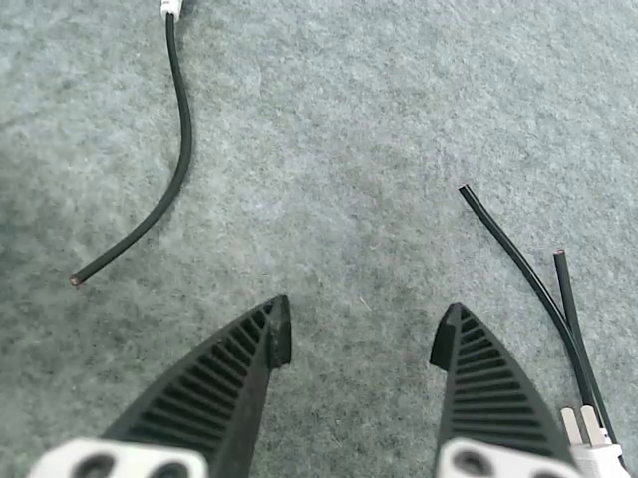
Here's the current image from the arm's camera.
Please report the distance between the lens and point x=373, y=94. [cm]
21.5
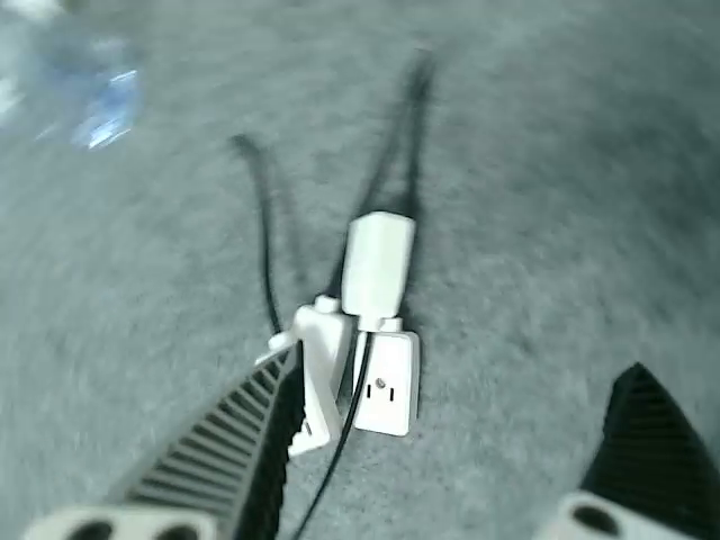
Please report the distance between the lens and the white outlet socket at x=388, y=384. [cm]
23.8
